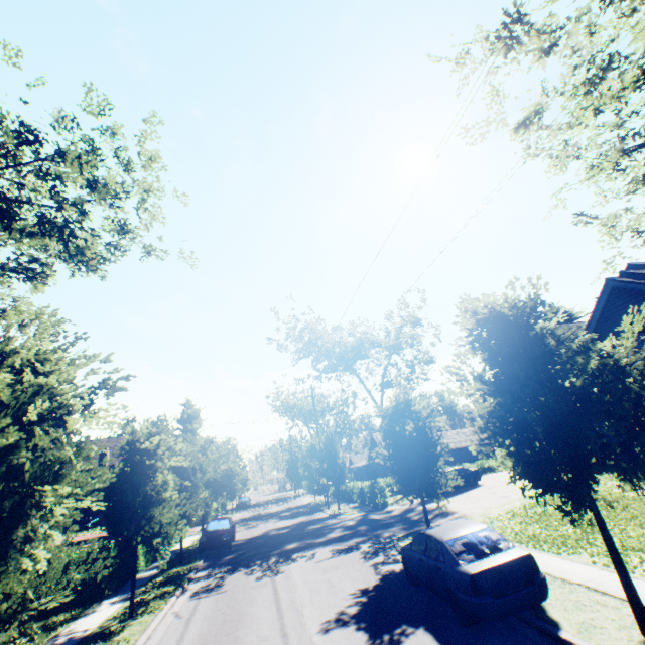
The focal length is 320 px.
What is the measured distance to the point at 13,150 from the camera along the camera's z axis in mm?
10695

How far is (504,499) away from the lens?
1844 centimetres

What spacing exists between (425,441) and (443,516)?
8.80 meters

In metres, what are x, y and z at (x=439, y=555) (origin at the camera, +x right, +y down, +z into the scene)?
(2.93, 5.83, 8.05)

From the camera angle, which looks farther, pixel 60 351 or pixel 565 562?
pixel 565 562

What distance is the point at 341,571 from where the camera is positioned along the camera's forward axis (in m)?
12.1

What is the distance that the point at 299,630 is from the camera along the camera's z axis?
8.16 meters

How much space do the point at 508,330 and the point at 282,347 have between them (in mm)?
32143

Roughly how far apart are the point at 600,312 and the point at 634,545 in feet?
35.2

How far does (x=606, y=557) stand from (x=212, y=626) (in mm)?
11575

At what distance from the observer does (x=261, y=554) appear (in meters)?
17.0

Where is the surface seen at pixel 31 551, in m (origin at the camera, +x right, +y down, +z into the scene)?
(-3.97, 3.13, 4.41)

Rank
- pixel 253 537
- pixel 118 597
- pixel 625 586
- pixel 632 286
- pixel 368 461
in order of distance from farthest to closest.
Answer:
pixel 368 461 > pixel 253 537 > pixel 632 286 > pixel 118 597 > pixel 625 586

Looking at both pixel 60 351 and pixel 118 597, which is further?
pixel 118 597

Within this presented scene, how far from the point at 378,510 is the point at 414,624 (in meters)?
19.4

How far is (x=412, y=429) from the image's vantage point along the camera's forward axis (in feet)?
44.9

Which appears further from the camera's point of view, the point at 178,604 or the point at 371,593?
the point at 178,604

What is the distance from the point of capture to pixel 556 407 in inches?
254

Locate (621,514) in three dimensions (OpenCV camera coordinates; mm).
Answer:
(11206, 7200, 12094)

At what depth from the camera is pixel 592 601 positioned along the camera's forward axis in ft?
23.1

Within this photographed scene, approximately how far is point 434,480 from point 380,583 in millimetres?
4102

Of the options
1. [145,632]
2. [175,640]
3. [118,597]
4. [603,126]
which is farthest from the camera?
[118,597]

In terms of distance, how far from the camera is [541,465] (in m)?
6.92
